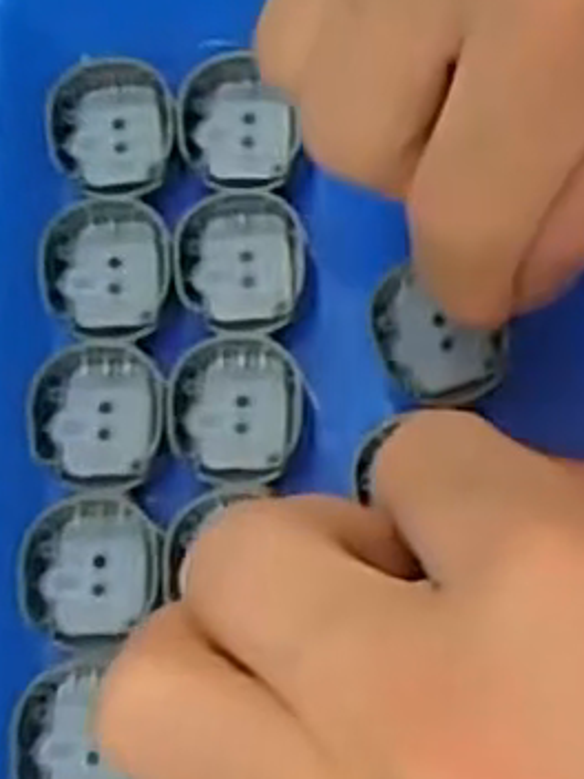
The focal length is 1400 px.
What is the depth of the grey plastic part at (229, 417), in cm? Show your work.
Opposite edges: (238, 335), (237, 482)
Actual span ≈ 2.8 cm
Span in pixels = √((238 - 237)² + (482 - 335)²) = 147 px
Distance = focal length · actual span / span in pixels = 1400 · 2.8 / 147 = 26.7 cm
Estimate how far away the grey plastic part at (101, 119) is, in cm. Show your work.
Opposite edges: (108, 58), (108, 195)
Actual span ≈ 2.8 cm
Span in pixels = 195 - 58 = 137 px
Distance = focal length · actual span / span in pixels = 1400 · 2.8 / 137 = 28.6 cm
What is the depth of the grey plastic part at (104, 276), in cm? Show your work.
Opposite edges: (104, 199), (104, 336)
Actual span ≈ 2.7 cm
Span in pixels = 336 - 199 = 137 px
Distance = focal length · actual span / span in pixels = 1400 · 2.7 / 137 = 27.6 cm
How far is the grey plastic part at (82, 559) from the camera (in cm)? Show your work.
Opposite edges: (88, 494), (88, 641)
Actual span ≈ 2.7 cm
Span in pixels = 641 - 494 = 147 px
Distance = focal length · actual span / span in pixels = 1400 · 2.7 / 147 = 25.7 cm
